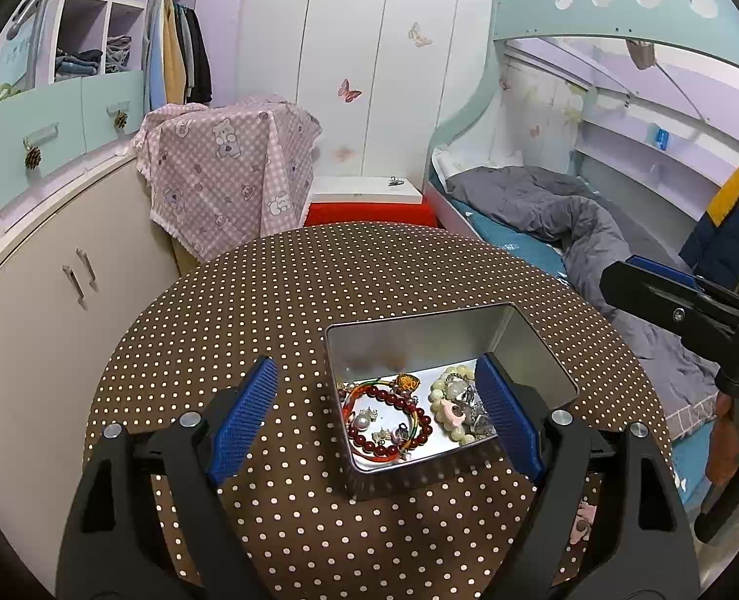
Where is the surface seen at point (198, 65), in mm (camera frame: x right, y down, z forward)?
(-778, -1023, 863)

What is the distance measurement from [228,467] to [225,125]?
95.4 cm

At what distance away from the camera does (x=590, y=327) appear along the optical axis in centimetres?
29.1

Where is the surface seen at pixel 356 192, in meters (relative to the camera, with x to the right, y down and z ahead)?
(-0.064, -0.517, 1.383)

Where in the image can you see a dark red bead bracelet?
(399, 424)

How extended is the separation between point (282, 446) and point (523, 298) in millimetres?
300

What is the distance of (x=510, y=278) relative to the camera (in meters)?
0.356

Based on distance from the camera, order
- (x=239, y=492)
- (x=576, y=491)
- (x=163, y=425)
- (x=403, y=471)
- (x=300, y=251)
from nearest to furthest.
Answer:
(x=576, y=491) < (x=403, y=471) < (x=239, y=492) < (x=163, y=425) < (x=300, y=251)

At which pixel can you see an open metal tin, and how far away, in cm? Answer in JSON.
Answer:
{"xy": [535, 368], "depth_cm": 18.5}

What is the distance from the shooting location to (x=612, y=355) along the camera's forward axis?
0.843 ft

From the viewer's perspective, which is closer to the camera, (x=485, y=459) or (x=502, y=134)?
(x=485, y=459)

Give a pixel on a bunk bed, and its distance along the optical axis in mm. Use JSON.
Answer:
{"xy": [530, 212], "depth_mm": 1084}

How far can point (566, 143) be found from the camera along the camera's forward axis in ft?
5.033

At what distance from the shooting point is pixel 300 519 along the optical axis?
141 millimetres

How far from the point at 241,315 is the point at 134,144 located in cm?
85.7

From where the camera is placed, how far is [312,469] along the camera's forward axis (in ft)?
0.555

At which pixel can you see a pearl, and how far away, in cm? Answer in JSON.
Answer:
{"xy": [361, 422], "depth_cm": 19.6}

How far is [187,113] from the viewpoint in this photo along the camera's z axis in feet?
2.489

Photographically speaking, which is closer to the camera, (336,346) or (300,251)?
(336,346)

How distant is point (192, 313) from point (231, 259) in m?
0.098

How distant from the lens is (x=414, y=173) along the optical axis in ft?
5.349

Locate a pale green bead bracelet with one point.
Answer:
(443, 392)

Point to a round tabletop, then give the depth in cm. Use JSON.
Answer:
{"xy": [287, 290], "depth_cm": 30.4}
